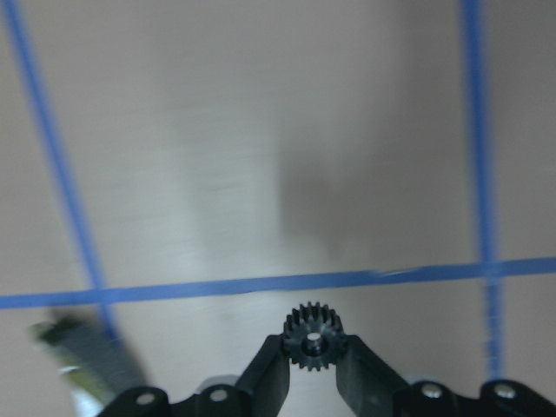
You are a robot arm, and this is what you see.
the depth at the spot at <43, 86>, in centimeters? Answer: 22.6 centimeters
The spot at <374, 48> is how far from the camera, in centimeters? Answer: 20.7 centimeters
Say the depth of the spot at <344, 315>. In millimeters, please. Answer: 260 millimeters
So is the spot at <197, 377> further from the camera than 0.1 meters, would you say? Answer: yes
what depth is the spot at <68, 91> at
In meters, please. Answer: 0.226 meters
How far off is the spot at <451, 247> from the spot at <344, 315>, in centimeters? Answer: 7.8 centimeters
